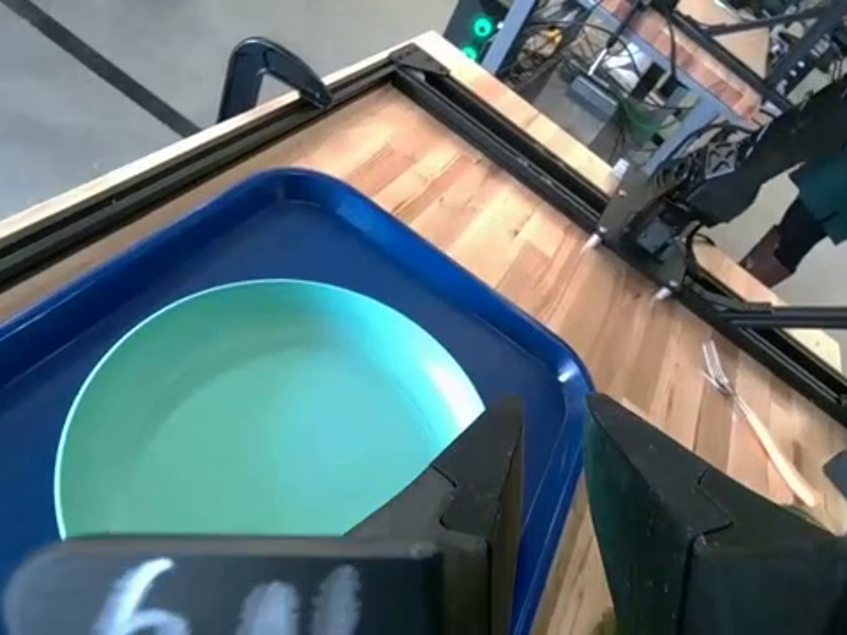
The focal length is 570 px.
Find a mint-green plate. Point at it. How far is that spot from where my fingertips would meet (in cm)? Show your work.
Where the fingertips would meet: at (560, 422), depth ≈ 11.0 cm
Mint-green plate: at (277, 399), depth ≈ 38.2 cm
Ahead = object depth − fingertip depth = 38.2 − 11.0 = 27.2 cm
Right of the fingertips ≈ -16.3 cm
Down from the fingertips ≈ 3.2 cm
Total distance = √(ahead² + right² + down²) = √(27.2² + (-16.3)² + 3.2²) = 31.9 cm
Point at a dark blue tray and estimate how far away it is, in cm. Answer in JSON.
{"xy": [293, 226], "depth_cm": 48.7}
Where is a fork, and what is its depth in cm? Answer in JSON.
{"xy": [803, 491], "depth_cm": 61.2}
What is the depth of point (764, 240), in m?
2.25
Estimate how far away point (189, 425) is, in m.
0.34
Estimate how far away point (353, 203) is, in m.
0.51
